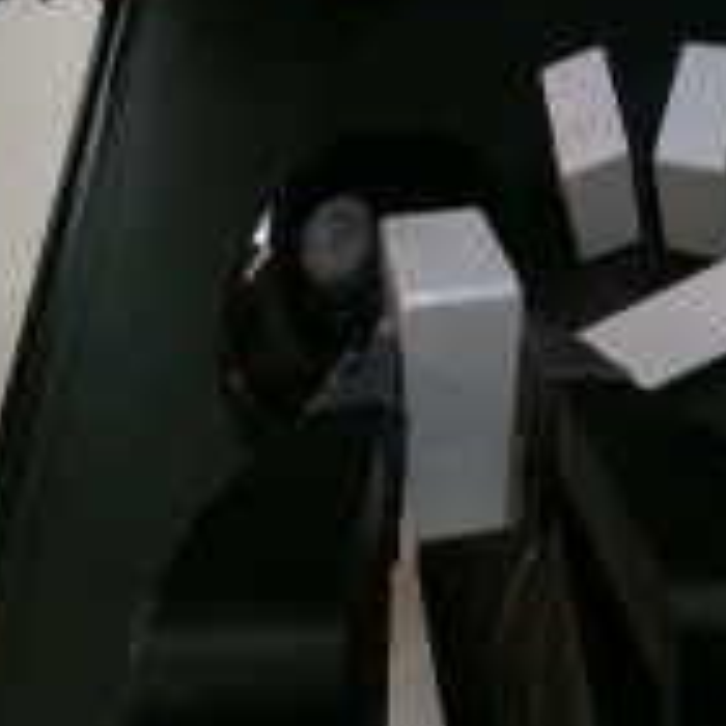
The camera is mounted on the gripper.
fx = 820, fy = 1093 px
Question: How far do you reckon the point at column 604, row 655 is from the point at column 573, row 28 (centimetres)?
Answer: 24.7 centimetres

Question: Need to know the nearer one: the point at column 604, row 655 or the point at column 723, row 23.
Answer: The point at column 604, row 655

Question: please estimate depth for the point at column 573, row 28
Give it in centimetres.
Answer: 31.5 centimetres

